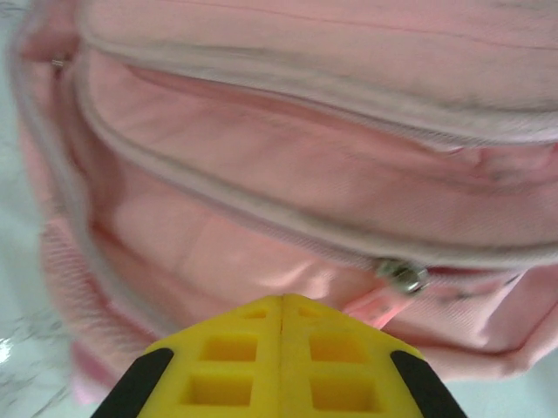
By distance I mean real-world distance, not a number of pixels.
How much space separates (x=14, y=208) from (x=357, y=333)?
0.197 meters

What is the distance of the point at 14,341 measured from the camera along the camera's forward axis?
16.9 centimetres

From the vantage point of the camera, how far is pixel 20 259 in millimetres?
178

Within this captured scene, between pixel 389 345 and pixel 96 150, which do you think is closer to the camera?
pixel 389 345

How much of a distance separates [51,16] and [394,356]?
0.782 feet

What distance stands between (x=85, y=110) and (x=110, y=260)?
79mm

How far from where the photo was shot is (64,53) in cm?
19.5

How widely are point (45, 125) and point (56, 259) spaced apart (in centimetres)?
6.9

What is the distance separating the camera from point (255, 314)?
80 millimetres

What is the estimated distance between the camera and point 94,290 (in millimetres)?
160

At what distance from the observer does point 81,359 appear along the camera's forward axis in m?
0.166

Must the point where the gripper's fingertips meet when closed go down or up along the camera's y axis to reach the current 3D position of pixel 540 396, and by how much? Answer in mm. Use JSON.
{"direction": "down", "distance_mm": 92}

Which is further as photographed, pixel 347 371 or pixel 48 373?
pixel 48 373

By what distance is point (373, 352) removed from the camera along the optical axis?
64 mm

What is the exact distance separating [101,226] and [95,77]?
0.257 feet

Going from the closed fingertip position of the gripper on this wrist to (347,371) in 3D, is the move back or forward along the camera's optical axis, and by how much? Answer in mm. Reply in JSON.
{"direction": "back", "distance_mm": 37}

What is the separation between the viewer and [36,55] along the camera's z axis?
0.189m

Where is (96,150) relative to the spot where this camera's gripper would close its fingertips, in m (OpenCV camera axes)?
(-0.097, -0.060, 0.085)

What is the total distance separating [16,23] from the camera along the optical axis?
20.8 centimetres

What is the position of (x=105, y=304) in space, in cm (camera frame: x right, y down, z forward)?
(-8.1, 4.5, 15.8)

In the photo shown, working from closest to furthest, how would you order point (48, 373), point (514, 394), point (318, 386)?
point (318, 386)
point (48, 373)
point (514, 394)

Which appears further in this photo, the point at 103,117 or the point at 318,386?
the point at 103,117

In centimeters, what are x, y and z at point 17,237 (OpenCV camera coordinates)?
(-13.9, 1.6, 18.0)

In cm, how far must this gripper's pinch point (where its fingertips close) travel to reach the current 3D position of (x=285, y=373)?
3.7

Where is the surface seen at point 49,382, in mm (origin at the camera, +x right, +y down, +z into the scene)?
(-113, 87, 167)

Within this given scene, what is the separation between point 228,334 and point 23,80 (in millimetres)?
192

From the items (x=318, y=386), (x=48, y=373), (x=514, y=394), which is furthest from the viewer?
(x=514, y=394)
